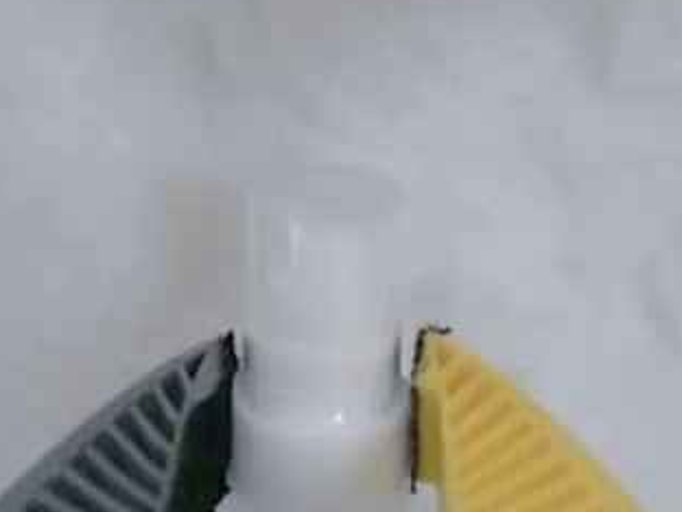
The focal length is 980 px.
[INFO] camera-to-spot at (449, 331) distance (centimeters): 15.0
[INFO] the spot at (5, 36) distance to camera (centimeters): 16.9
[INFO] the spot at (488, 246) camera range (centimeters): 14.9
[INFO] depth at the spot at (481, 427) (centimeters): 11.2
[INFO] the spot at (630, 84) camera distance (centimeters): 14.2
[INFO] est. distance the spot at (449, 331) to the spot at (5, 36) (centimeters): 9.1
